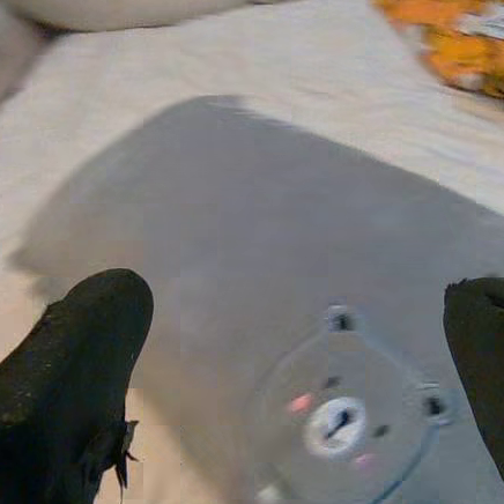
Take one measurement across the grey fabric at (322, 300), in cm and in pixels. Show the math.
Physical span ~ 22.1 cm
Opposite edges: (227, 495), (388, 166)
Span in the image = sqrt((388 - 227)**2 + (495 - 166)**2) = 366 px
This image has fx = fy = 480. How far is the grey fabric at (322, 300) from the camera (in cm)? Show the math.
Distance = focal length * physical span / span in the image = 480 * 22.1 / 366 = 29.0 cm
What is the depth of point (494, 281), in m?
0.10
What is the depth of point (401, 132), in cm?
60.5
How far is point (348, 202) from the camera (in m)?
0.29
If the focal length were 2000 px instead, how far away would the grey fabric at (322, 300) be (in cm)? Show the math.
Distance = focal length * physical span / span in the image = 2000 * 22.1 / 366 = 120.8 cm
